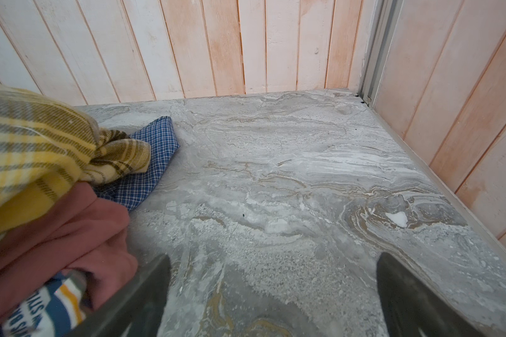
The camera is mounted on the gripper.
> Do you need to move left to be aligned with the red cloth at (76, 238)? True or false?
true
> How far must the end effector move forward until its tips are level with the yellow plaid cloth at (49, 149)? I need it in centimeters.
It's 4 centimeters.
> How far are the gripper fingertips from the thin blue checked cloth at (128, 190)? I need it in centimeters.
22 centimeters, roughly.
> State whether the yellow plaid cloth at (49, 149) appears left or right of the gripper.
Left!
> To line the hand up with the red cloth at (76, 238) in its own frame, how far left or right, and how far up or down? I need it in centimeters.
To line the gripper up with the red cloth at (76, 238) in its own frame, it should move 14 centimeters to the left and 4 centimeters down.
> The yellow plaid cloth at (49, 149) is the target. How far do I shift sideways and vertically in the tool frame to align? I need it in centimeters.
Aligning the claw with the yellow plaid cloth at (49, 149) in the tool frame takes 12 centimeters to the left and 3 centimeters up.
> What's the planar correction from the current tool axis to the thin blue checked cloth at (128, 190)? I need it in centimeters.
Shift 16 centimeters to the left and 6 centimeters down.
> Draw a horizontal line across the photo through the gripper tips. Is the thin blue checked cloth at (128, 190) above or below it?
The thin blue checked cloth at (128, 190) appears above the gripper tips in the photo.
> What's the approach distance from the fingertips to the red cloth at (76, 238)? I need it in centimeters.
It's 5 centimeters.
